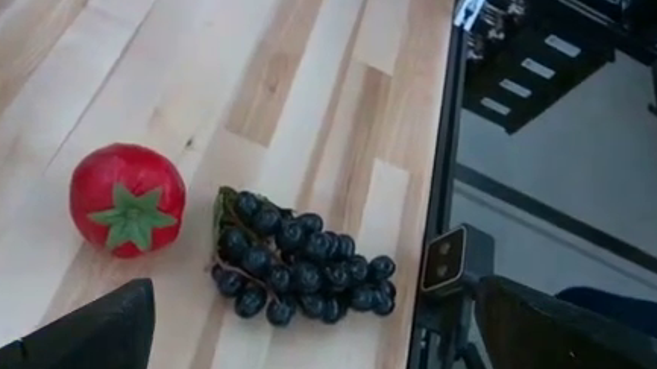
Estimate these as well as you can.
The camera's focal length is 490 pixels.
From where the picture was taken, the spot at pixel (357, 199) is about 39.4 cm away.
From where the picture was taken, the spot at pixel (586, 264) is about 171.9 cm away.
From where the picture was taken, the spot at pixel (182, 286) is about 30.1 cm away.
